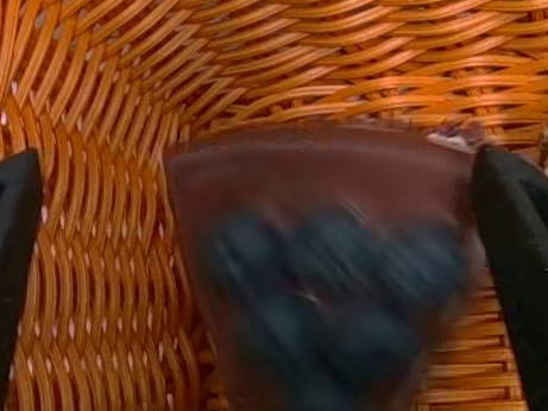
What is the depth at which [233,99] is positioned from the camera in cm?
26.8

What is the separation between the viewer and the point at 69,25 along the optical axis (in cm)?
21.5

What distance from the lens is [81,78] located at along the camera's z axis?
218 millimetres

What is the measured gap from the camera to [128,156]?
0.770ft

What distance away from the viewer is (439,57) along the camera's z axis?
251 mm

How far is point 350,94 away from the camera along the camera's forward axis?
0.865 feet

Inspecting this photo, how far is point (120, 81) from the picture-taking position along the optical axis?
9.23 inches

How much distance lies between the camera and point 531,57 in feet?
0.816
